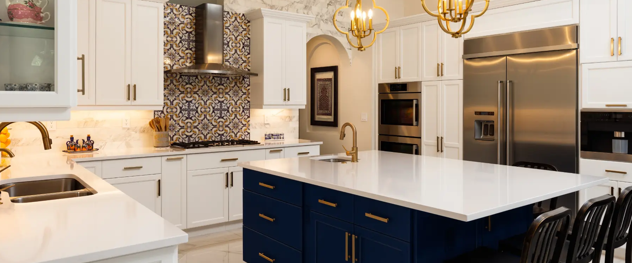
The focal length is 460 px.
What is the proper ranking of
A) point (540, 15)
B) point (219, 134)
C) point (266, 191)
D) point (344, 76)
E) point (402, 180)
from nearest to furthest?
point (402, 180)
point (266, 191)
point (540, 15)
point (219, 134)
point (344, 76)

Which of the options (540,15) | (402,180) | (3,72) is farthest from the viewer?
(540,15)

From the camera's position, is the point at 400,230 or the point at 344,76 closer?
the point at 400,230

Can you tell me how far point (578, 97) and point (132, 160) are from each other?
4105 millimetres

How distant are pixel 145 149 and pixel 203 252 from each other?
1280 millimetres

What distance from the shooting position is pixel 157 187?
438 cm

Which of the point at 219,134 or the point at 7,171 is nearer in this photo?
the point at 7,171

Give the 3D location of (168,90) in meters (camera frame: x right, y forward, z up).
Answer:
(-1.59, 4.92, 0.44)

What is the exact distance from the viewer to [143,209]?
194 cm

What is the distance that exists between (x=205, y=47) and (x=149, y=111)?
0.92 meters

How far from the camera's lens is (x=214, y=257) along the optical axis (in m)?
4.00

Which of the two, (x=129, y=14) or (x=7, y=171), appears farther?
(x=129, y=14)

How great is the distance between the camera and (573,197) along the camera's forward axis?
13.7ft

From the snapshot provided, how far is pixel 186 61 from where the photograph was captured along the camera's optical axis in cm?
502

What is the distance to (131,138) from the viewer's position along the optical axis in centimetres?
479

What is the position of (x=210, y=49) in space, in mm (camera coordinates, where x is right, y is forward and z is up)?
(-1137, 4927, 883)

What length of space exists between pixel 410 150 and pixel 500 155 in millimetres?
1195

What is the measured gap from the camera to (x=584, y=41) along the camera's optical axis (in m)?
4.04

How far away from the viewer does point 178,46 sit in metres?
4.95

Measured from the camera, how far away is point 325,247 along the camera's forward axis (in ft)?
8.99

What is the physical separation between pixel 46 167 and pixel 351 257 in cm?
222

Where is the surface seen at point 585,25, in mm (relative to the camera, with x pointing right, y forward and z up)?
(2376, 4041, 931)

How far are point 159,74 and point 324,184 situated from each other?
108 inches
